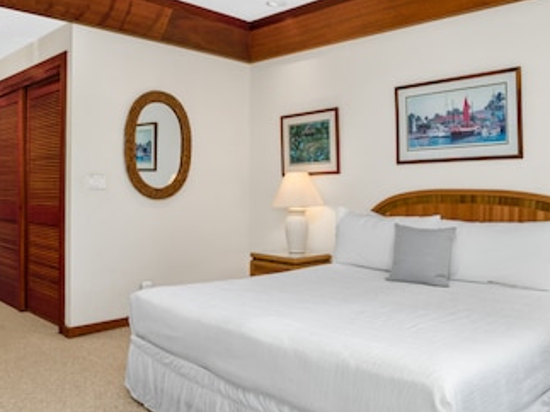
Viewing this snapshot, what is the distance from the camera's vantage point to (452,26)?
156 inches

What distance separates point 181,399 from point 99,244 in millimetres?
2139

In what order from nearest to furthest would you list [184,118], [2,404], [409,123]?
[2,404], [409,123], [184,118]

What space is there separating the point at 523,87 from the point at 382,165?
1.20m

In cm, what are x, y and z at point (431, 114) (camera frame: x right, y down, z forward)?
(117, -68, 407)

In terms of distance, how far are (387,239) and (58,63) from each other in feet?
9.84

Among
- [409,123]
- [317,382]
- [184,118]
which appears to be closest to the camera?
[317,382]

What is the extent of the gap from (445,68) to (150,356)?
2.88 metres

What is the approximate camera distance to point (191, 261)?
505 cm

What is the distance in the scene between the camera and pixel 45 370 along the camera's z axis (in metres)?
3.54

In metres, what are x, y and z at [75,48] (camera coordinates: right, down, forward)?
(-1.58, -1.25, 4.27)

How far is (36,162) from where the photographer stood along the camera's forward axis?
494 centimetres

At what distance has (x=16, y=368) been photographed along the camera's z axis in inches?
140

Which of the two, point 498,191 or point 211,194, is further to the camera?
point 211,194

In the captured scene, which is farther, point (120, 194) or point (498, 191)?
point (120, 194)

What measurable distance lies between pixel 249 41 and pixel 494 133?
2.62 metres

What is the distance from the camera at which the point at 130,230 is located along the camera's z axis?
182 inches

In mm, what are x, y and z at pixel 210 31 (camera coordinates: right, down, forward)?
(-594, -1597, 4941)

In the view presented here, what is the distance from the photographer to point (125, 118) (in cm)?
459

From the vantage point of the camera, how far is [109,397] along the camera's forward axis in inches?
121

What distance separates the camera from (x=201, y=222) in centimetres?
514

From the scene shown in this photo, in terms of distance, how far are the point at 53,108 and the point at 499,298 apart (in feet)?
12.7

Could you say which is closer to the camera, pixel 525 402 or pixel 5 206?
pixel 525 402
